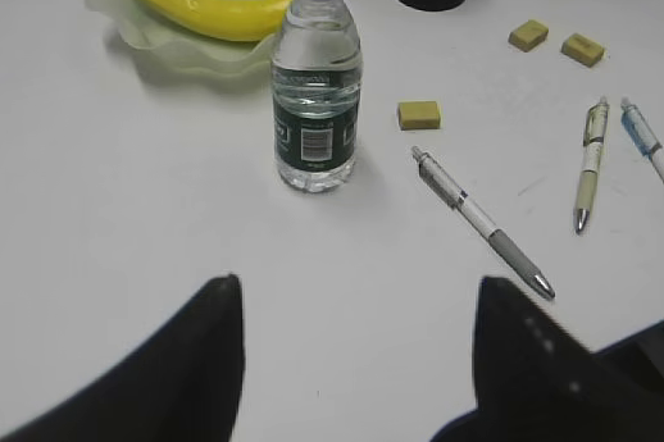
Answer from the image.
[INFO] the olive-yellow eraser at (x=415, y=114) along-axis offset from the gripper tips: 0.377 m.
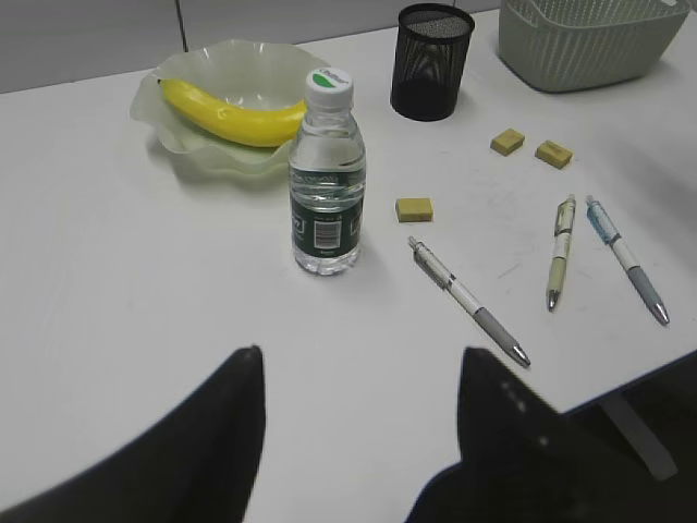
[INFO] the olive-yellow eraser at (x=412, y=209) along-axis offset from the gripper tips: 0.377 m.
